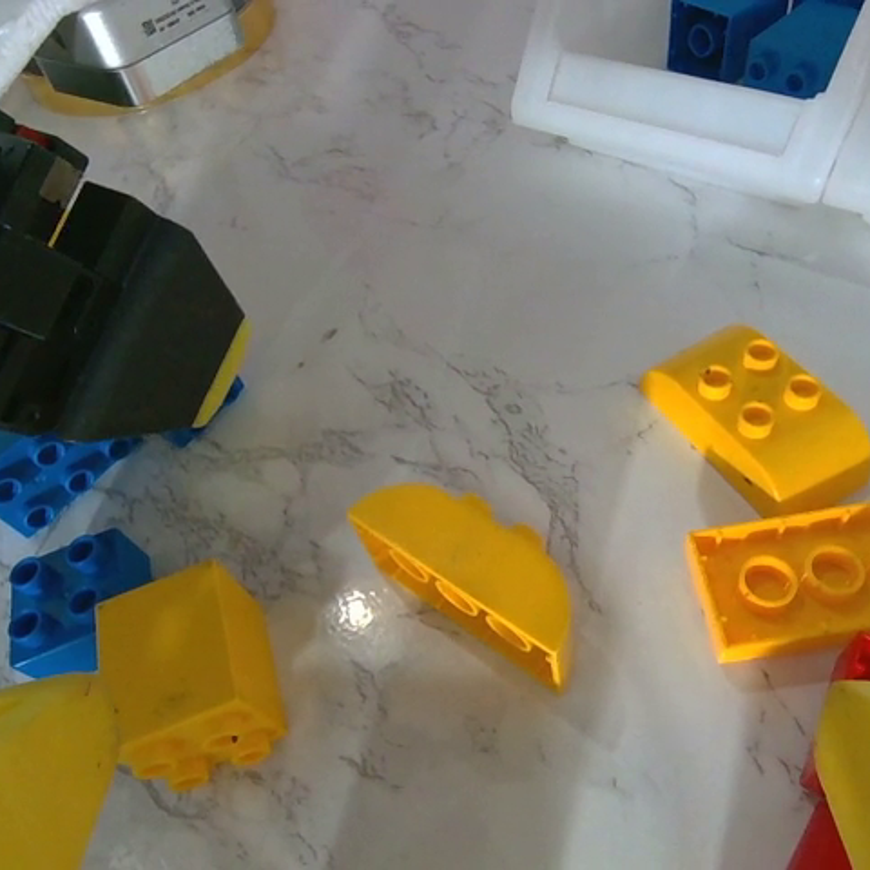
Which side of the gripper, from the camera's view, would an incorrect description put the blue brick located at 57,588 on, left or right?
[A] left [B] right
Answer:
[B] right
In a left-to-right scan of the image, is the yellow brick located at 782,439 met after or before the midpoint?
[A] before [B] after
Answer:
[B] after
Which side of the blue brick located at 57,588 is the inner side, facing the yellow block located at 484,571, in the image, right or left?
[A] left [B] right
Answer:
[B] right
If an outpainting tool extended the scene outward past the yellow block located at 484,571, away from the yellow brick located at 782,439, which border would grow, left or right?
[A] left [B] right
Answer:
[A] left
